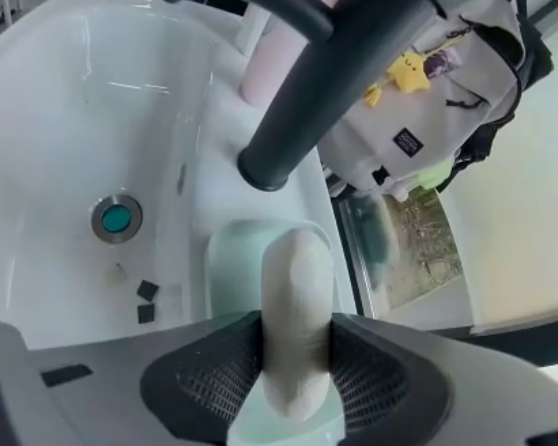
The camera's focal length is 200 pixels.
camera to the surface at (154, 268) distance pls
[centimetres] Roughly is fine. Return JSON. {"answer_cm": 20}
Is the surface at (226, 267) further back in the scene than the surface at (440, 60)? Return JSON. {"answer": false}
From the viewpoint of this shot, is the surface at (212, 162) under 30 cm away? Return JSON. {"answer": true}
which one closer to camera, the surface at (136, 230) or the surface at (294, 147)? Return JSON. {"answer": "surface at (294, 147)"}
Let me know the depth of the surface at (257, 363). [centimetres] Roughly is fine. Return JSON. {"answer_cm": 10}
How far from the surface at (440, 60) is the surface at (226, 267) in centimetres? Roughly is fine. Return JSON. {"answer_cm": 42}
